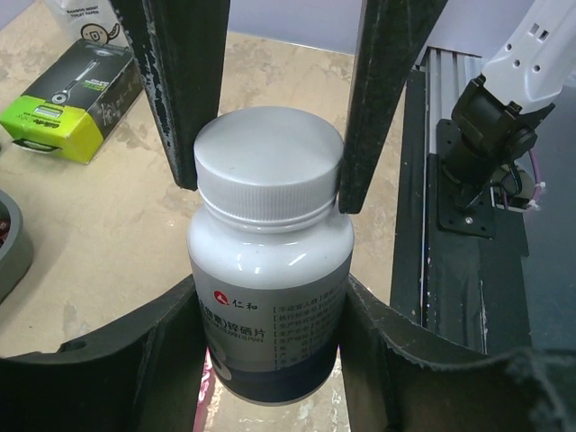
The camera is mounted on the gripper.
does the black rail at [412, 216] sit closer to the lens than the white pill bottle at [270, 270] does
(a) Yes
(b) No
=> b
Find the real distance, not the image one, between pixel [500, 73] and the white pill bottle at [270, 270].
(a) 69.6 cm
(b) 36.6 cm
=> b
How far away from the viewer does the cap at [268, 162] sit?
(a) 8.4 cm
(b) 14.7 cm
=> a
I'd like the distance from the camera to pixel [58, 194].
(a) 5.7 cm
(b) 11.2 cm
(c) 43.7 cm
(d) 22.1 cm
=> c
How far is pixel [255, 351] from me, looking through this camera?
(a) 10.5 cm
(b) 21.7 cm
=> a
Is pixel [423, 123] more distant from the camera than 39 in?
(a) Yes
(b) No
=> b
